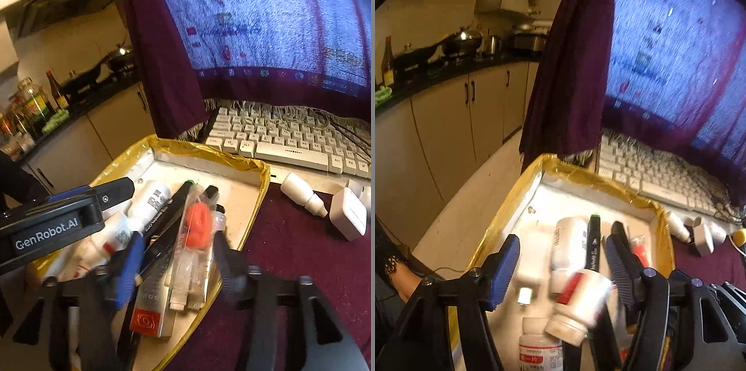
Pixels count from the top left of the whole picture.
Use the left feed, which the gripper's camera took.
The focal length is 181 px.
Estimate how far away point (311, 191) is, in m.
0.157
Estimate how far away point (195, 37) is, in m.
0.215
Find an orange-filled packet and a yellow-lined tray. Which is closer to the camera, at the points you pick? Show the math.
Orange-filled packet: at (196, 227), depth ~ 15.0 cm
Yellow-lined tray: at (262, 178), depth ~ 17.6 cm
Comparison: 15.0 < 17.6
Closer to the camera: orange-filled packet
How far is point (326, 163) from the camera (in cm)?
16.8
